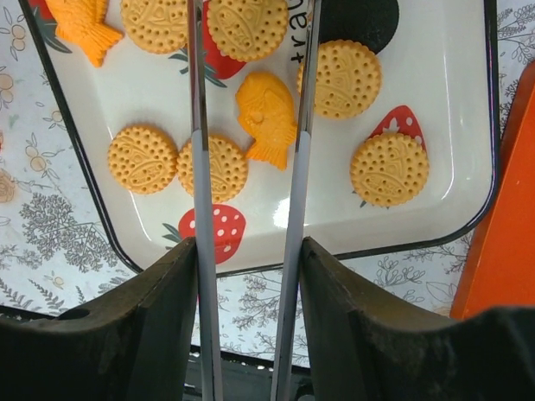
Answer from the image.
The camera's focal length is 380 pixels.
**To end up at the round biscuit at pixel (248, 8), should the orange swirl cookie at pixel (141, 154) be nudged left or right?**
right

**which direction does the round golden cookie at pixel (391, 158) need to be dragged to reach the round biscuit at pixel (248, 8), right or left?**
left

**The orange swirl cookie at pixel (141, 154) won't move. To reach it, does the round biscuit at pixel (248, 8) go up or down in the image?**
down

